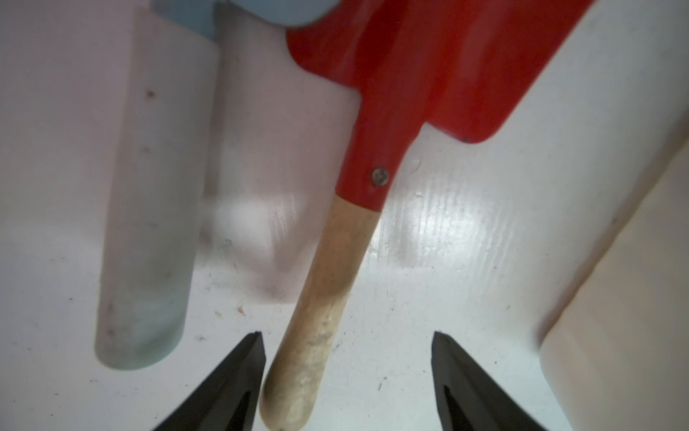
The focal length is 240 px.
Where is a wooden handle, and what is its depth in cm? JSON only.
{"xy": [321, 297], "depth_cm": 8.0}
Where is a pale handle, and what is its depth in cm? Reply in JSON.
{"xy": [146, 260], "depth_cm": 6.7}
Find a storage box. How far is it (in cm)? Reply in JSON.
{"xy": [615, 336], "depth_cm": 9.5}
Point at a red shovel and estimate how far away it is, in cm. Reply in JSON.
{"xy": [428, 67], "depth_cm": 6.7}
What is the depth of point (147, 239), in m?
0.066
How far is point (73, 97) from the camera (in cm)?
7.4
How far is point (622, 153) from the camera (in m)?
0.086
